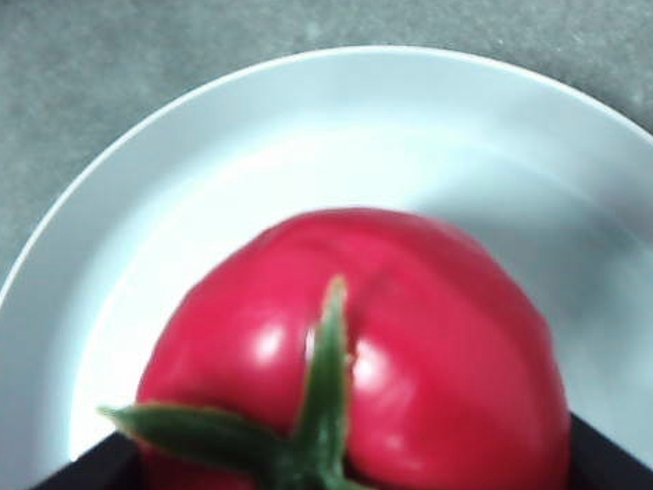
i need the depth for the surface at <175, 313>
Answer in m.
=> Estimated at 0.094 m.
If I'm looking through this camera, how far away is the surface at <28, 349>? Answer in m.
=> Around 0.157 m.
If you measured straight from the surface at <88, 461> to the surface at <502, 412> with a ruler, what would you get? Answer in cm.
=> approx 5.7 cm
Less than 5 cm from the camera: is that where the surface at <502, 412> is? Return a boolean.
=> False
